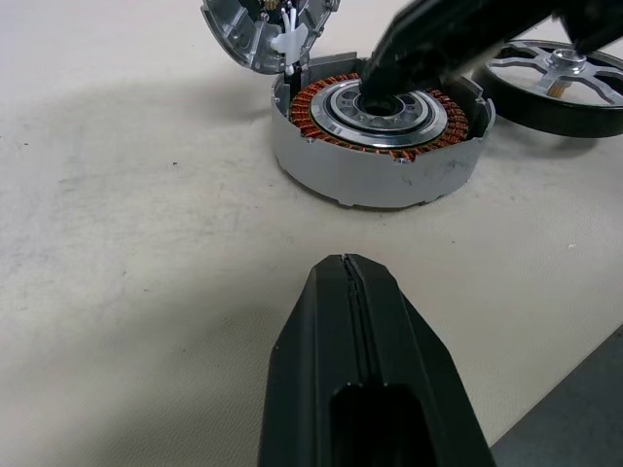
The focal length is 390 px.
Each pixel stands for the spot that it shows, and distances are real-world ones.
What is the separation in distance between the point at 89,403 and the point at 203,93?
0.17 m

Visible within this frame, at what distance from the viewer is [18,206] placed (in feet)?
0.51

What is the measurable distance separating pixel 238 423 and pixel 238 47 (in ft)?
0.45

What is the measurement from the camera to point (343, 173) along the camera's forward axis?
5.68 inches

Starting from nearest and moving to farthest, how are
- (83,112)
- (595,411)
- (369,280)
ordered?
(369,280) → (595,411) → (83,112)

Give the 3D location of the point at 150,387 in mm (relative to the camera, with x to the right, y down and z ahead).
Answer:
(-44, 43, 105)

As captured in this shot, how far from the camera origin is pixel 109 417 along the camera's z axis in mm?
99

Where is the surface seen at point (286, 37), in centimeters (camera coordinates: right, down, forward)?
(-1.0, -8.9, 17.3)

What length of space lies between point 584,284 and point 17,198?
222mm

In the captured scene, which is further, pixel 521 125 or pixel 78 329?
pixel 521 125

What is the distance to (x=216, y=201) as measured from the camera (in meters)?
0.16

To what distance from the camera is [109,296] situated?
0.411ft

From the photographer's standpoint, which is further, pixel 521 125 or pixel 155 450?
pixel 521 125

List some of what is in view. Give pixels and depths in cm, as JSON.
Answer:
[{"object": "spoked rotor", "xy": [566, 82], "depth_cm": 18.8}, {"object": "motor housing", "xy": [380, 136], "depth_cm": 15.4}]

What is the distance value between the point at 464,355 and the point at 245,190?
0.346ft

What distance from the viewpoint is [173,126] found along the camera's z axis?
0.648 feet

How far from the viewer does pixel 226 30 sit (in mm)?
146

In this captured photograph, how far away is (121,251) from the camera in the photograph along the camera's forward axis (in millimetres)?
139
